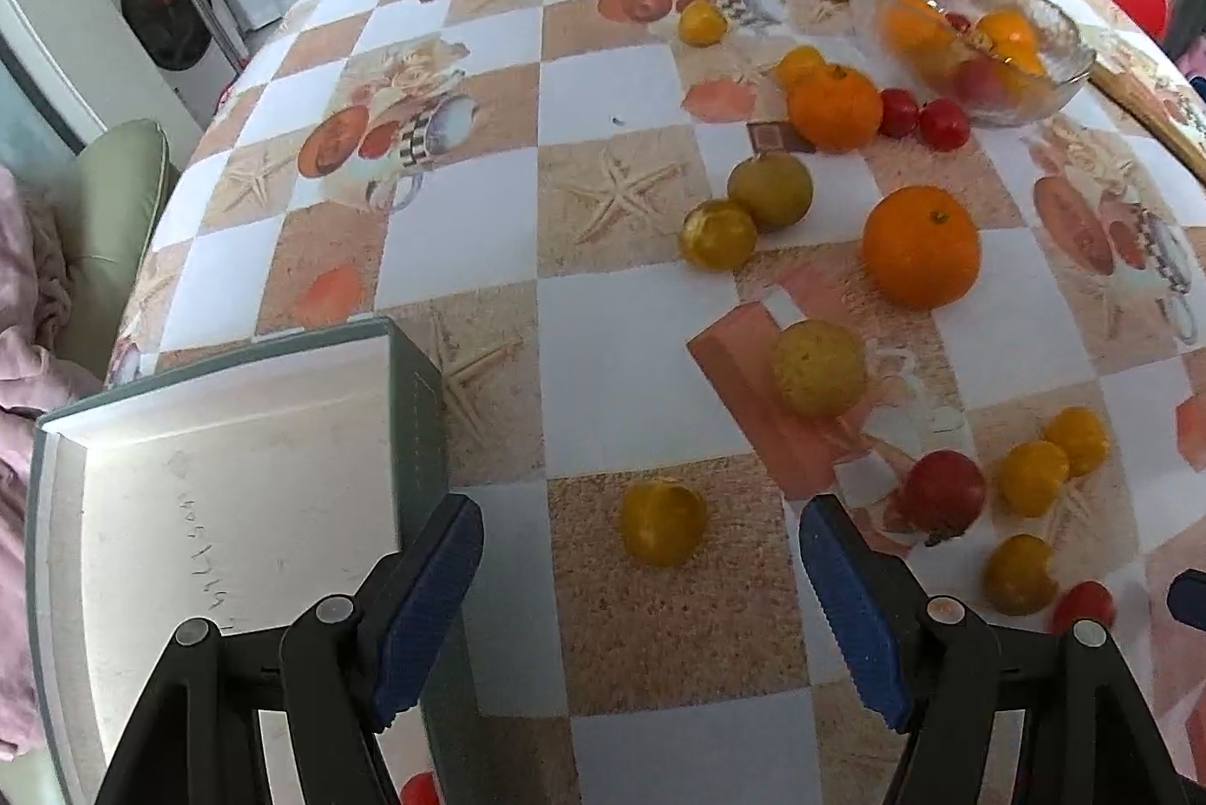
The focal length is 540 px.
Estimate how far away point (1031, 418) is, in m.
0.138
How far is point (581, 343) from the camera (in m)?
0.162
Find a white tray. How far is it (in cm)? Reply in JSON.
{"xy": [202, 506], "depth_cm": 13.9}
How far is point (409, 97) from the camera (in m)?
0.229
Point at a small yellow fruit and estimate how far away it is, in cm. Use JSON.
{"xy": [662, 521], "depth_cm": 12.1}
